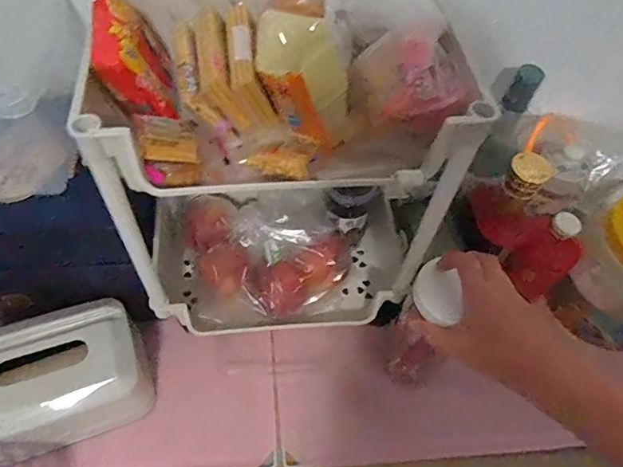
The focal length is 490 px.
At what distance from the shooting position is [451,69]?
1.231ft

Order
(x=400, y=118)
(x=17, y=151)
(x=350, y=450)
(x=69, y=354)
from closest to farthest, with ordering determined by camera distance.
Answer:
(x=400, y=118) < (x=17, y=151) < (x=69, y=354) < (x=350, y=450)

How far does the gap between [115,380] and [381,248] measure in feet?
1.16

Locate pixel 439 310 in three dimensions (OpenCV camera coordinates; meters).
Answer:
(0.115, 0.069, 0.443)

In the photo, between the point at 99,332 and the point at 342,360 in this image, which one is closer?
the point at 99,332

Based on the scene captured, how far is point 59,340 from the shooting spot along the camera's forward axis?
494 millimetres

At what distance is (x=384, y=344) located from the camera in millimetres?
611

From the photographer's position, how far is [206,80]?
1.207 feet

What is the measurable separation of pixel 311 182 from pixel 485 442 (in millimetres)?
398

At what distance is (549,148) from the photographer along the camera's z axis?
0.58 m

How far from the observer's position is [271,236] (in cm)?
54.3

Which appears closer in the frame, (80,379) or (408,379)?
(80,379)

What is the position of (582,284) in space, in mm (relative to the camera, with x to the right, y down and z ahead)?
(367, 70, 679)

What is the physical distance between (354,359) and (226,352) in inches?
6.20

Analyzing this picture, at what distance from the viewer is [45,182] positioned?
0.42 meters

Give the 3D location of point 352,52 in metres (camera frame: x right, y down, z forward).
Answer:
(0.030, -0.134, 0.369)

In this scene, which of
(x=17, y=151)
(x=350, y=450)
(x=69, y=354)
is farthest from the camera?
(x=350, y=450)

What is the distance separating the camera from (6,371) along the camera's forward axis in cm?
47.3

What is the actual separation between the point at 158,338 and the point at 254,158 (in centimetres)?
32.2

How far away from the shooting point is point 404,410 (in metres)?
0.59

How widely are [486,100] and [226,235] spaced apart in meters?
0.32

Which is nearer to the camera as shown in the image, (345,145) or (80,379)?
(345,145)

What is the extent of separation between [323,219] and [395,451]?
0.927 feet
